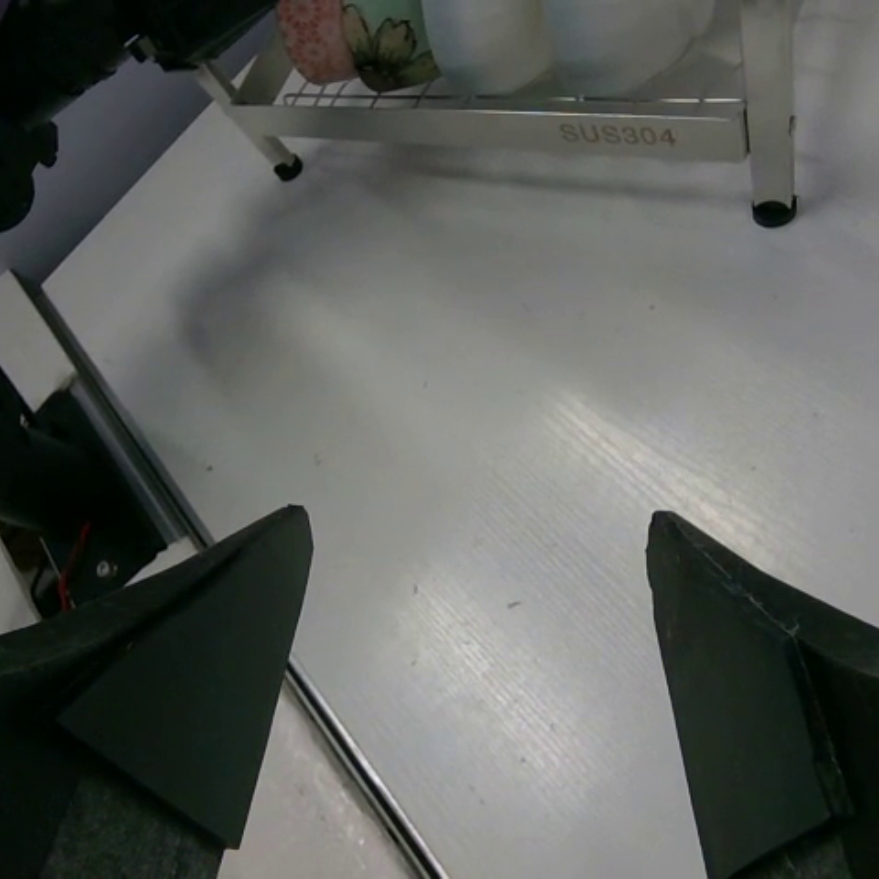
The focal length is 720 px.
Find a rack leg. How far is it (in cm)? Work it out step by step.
Location: (764, 105)
Edge pixels: (746, 114), (793, 113)
Apparent size = sqrt((793 - 746)**2 + (114 - 113)**2) = 47 px
True size ~ 2.1 cm
Distance = focal length * true size / apparent size = 720 * 2.1 / 47 = 32.2 cm
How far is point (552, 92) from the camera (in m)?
0.411
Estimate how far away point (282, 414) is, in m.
0.480
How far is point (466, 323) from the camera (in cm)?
45.0
